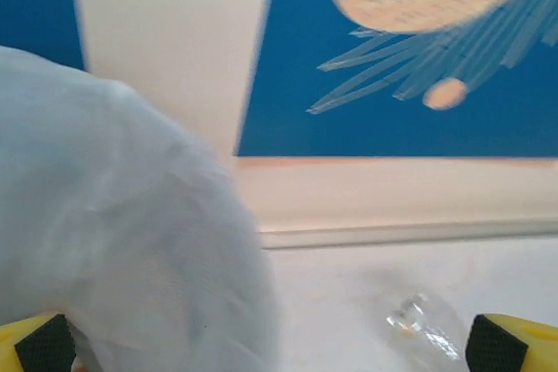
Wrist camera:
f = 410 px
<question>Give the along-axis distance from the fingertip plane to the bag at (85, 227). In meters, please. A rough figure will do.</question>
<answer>0.14 m</answer>
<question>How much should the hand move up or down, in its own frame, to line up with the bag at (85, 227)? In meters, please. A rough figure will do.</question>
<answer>0.06 m down</answer>
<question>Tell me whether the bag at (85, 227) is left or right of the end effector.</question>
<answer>Left</answer>
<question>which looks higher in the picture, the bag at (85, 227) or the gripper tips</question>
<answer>The bag at (85, 227)</answer>
